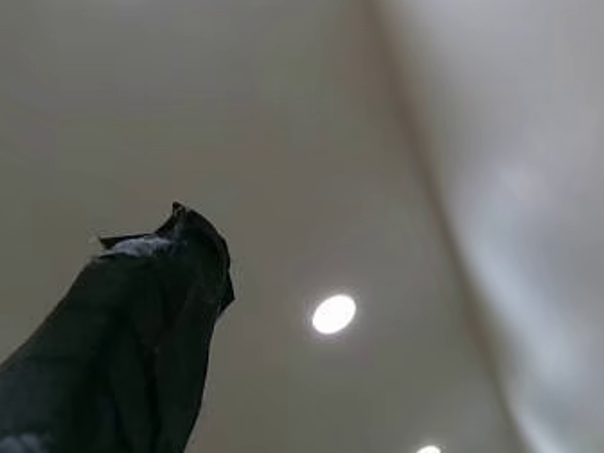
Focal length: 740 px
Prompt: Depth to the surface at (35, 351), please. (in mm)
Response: 73 mm

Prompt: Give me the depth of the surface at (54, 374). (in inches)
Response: 2.8 in

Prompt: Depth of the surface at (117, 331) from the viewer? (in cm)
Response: 7.4 cm

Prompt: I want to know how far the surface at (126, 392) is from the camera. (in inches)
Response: 2.9 in

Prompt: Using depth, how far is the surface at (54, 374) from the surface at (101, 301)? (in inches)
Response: 0.4 in

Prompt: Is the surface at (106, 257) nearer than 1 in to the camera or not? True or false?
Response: false

